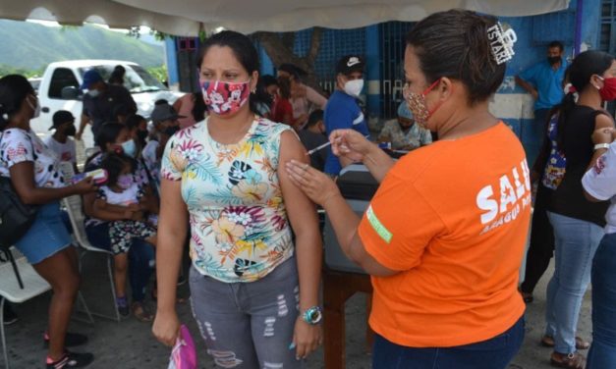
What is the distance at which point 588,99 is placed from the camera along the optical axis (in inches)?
98.0

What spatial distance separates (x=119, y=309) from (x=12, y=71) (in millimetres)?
17436

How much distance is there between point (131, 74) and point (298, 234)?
895 centimetres

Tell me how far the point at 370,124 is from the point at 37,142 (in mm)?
7668

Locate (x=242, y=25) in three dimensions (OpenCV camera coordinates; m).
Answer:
(-0.74, -1.79, 5.58)

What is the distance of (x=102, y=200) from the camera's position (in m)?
3.46

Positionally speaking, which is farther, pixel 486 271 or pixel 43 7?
pixel 43 7

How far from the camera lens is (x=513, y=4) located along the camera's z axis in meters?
4.51

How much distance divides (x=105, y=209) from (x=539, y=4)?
13.4 feet

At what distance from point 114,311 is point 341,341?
6.87ft

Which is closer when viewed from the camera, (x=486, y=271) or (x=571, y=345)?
(x=486, y=271)

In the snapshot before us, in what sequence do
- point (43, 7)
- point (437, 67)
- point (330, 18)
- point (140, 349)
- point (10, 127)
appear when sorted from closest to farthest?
point (437, 67) < point (10, 127) < point (140, 349) < point (43, 7) < point (330, 18)

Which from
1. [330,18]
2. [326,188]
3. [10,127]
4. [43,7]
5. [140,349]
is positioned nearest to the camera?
[326,188]

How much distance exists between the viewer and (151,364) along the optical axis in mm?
3068

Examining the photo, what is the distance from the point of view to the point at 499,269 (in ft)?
4.19

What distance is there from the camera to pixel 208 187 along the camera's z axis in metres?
1.64

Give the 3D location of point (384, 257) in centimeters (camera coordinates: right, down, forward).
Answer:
(19, 18, 122)

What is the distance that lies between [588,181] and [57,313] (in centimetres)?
280

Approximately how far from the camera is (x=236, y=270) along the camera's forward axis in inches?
67.2

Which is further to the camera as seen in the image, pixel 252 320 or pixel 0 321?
pixel 0 321

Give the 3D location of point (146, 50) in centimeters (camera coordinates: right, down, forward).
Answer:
(-738, -614, 2286)

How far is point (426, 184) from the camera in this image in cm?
113

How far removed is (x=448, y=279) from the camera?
4.08 feet
